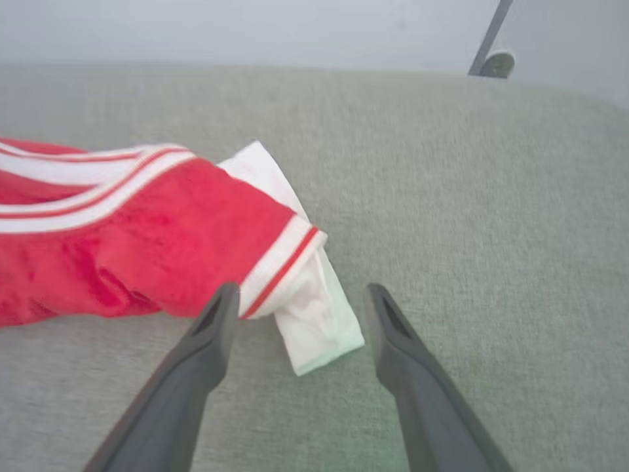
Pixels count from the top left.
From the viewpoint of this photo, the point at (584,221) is 0.20 m away.
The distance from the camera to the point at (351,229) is 0.19 m.
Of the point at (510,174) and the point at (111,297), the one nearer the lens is the point at (111,297).
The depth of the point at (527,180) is 0.22 m.
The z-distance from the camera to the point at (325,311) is 0.14 m.
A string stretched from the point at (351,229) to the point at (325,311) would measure 0.06 m.
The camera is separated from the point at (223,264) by 0.14 m.
